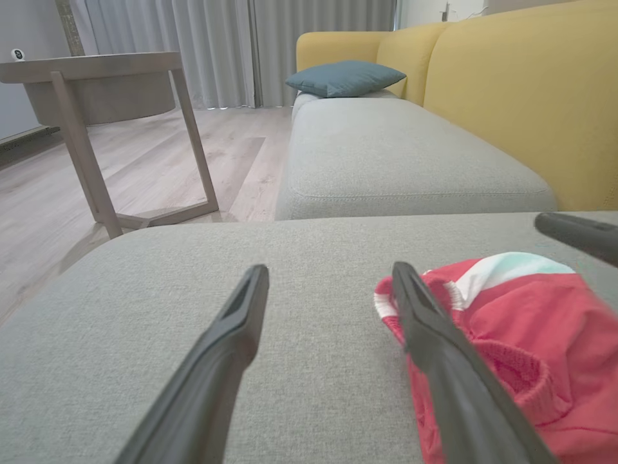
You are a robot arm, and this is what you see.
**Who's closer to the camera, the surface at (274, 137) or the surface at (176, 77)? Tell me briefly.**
That would be the surface at (176, 77).

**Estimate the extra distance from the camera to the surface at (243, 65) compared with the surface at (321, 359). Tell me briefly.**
Approximately 3.16 m.

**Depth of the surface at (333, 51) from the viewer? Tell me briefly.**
2.53 m from the camera.

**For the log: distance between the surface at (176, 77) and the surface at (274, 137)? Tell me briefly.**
Roughly 1.35 m in a straight line.

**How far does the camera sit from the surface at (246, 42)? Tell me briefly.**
I'd say 3.28 m.

